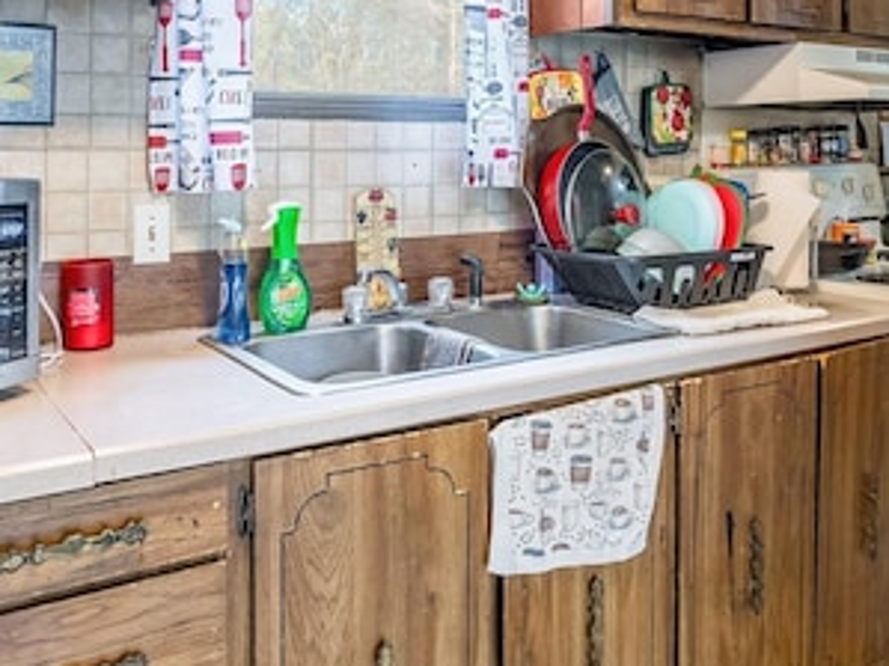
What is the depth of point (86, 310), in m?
1.658
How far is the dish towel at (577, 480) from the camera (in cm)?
151.6
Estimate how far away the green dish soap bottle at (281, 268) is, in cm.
182.5
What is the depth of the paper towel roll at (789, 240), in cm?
222.7
